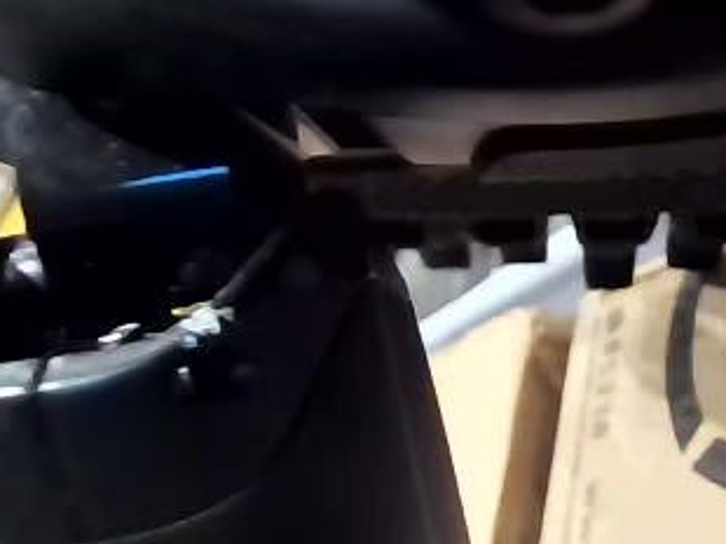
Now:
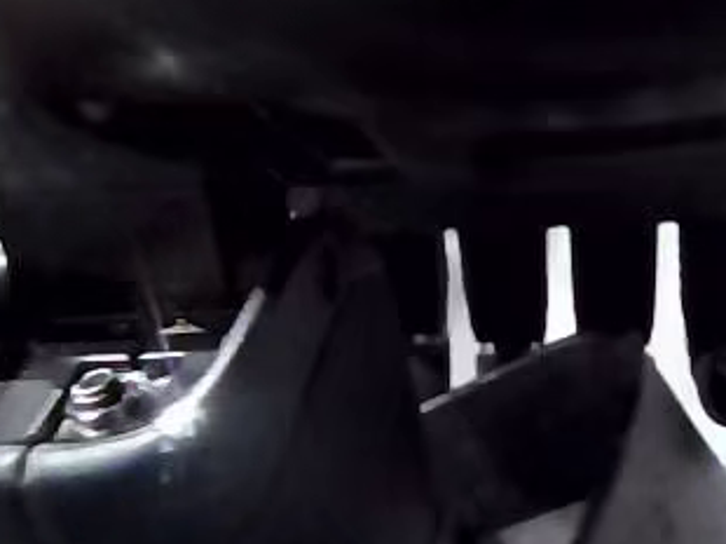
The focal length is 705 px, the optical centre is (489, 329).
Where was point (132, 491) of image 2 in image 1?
on the gripper
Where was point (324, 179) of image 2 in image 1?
on the gripper
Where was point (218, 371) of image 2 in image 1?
moved
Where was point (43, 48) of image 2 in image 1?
on the gripper
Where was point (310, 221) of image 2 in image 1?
on the gripper
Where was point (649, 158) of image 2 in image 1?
on the gripper
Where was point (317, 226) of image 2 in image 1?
on the gripper
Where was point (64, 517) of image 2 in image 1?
on the gripper
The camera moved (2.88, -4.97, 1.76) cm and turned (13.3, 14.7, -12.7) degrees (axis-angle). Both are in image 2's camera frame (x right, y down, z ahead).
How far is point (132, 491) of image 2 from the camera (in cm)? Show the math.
Match in image 1: it moves with the camera, so can't triangulate
Estimated depth ≈ 4.5 cm
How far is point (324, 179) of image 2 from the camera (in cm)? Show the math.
Match in image 1: it moves with the camera, so can't triangulate
Estimated depth ≈ 6.2 cm
